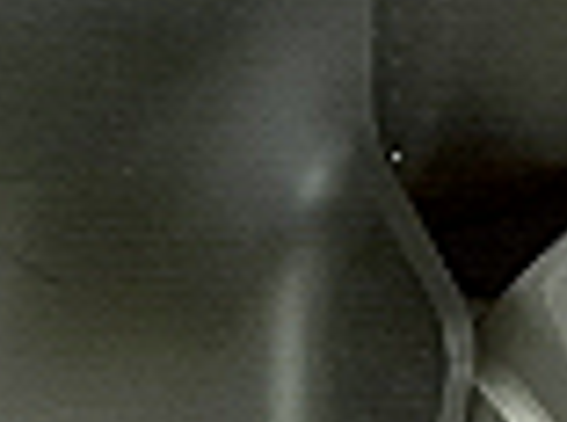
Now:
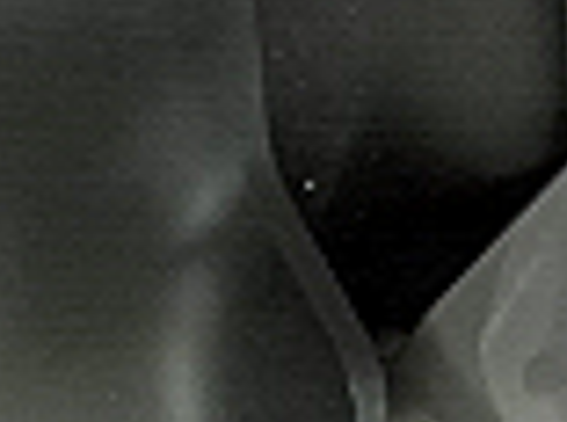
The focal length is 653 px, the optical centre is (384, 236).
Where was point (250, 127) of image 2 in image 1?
[363, 98]
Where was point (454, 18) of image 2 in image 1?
[535, 15]
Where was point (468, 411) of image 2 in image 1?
[551, 371]
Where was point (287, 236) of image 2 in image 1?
[390, 200]
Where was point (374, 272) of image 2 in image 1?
[445, 251]
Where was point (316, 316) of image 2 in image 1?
[416, 273]
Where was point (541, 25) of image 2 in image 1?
out of view
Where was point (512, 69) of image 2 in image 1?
out of view
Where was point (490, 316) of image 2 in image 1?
out of view
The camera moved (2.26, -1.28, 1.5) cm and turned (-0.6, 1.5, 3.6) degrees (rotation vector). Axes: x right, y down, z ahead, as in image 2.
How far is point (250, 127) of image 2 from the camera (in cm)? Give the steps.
Match in image 1: (363, 98)
Lens distortion: small
Without the rotation = (363, 98) rotated by (0.6, -1.5, -3.6) degrees = (337, 93)
Parallax in x = 337 - 250 = 87 px
Pixels from centre = 337 - 384 = -47 px
Depth = (focal length * move right - pixels from centre * move ahead) / parallax = (653 * 2.26 - (-47) * 1.5) / 87 = (1475.78 - (-70.5)) / 87 = 1546.28 / 87 = 17.8 cm
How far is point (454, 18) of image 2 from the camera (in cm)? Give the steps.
Match in image 1: (535, 15)
Lens distortion: small
Without the rotation = (535, 15) rotated by (0.6, -1.5, -3.6) degrees = (503, 0)
Parallax in x = 503 - 454 = 49 px
Pixels from centre = 503 - 384 = 119 px
Depth = (focal length * move right - pixels from centre * move ahead) / parallax = (653 * 2.26 - 119 * 1.5) / 49 = (1475.78 - 178.5) / 49 = 1297.28 / 49 = 26.5 cm
